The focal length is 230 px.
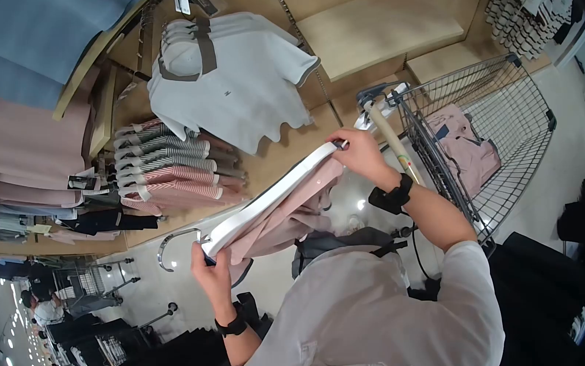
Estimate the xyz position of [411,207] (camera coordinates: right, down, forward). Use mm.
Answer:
(214, 45, 362)

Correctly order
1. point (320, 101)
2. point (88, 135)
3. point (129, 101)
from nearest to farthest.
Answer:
point (88, 135) → point (129, 101) → point (320, 101)

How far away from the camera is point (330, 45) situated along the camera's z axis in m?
0.637

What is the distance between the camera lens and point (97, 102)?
1.613 ft

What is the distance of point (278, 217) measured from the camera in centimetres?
46.3

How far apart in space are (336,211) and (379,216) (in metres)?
0.298

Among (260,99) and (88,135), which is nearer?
(88,135)

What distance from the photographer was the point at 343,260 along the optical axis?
1.526 ft

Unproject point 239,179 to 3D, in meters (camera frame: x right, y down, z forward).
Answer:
(-0.314, -0.021, 1.325)

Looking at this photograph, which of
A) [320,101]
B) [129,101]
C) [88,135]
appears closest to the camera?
[88,135]

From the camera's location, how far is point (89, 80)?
1.413ft

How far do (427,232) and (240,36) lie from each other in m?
0.639

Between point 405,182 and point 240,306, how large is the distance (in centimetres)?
38.3

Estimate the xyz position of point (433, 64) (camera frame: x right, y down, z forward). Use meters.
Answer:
(0.898, -0.718, 1.058)

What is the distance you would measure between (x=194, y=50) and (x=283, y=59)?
0.868 feet

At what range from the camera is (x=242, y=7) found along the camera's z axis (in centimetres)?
57.0

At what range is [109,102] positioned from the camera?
0.476 metres

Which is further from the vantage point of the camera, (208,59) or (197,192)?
(197,192)

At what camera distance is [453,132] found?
0.793m

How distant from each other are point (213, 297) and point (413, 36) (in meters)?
0.863

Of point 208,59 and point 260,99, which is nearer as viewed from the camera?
point 208,59

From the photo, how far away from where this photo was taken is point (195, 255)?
34.7 centimetres

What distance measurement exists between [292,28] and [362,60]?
327 mm
